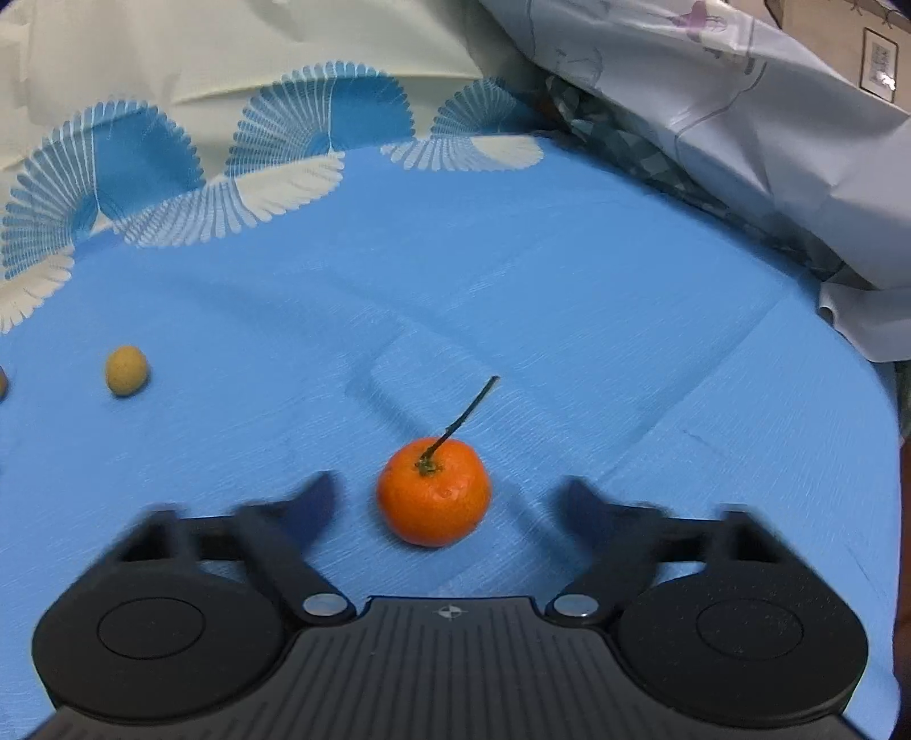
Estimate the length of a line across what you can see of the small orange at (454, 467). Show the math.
True size: about 3.0 cm
Edge pixels: (432, 439), (487, 509)
Apparent size = sqrt((487 - 432)^2 + (509 - 439)^2) = 89 px
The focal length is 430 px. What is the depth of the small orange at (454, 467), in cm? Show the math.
Distance = focal length * true size / apparent size = 430 * 3.0 / 89 = 14.5 cm
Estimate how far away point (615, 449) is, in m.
0.167
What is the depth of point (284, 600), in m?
0.057
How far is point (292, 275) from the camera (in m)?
0.260
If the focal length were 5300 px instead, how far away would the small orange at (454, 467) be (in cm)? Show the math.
Distance = focal length * true size / apparent size = 5300 * 3.0 / 89 = 178.7 cm
